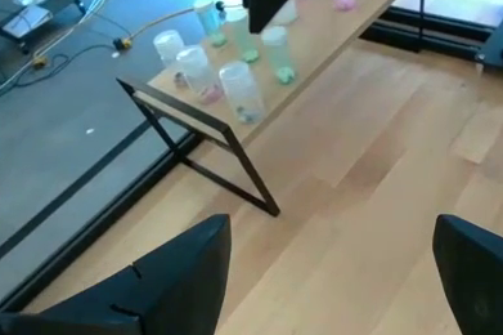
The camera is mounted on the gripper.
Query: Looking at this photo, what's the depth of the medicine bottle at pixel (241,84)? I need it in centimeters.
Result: 42.3 cm
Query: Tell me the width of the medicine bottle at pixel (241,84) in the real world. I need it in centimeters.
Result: 3.4 cm
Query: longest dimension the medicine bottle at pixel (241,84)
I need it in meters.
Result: 0.069 m
